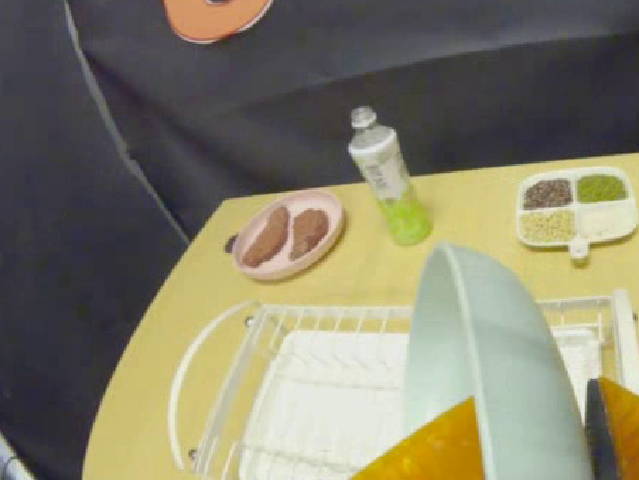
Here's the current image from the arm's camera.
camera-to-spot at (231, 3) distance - 69.4 centimetres
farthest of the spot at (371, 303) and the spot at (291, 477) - The spot at (371, 303)
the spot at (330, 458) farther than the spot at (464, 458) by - 30.5 centimetres
